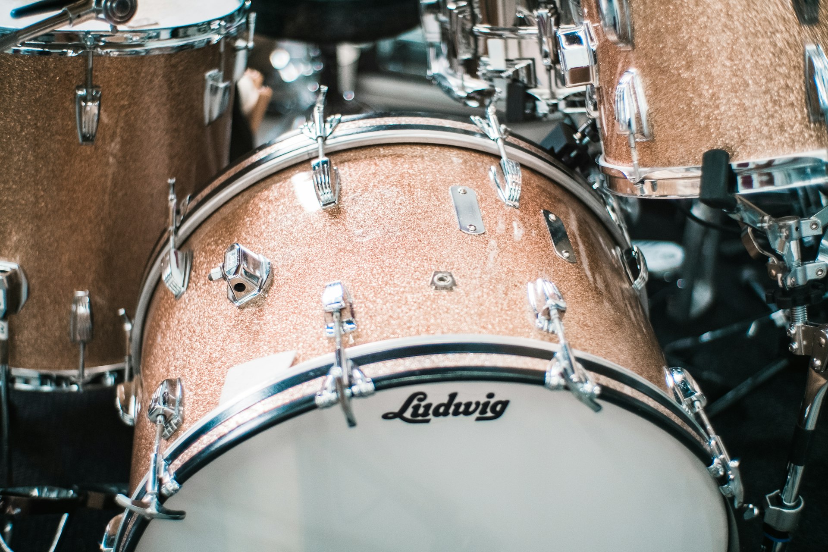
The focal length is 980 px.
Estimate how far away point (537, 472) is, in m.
0.90
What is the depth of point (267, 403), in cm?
86.7
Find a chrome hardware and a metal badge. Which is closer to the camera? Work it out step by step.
Chrome hardware: pixel (340, 368), depth ≈ 84.5 cm
Metal badge: pixel (559, 236), depth ≈ 100.4 cm
Depths: 84.5 < 100.4
Closer: chrome hardware
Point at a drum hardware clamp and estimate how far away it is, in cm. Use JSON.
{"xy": [714, 442], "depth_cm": 93.6}
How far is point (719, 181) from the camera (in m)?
0.91
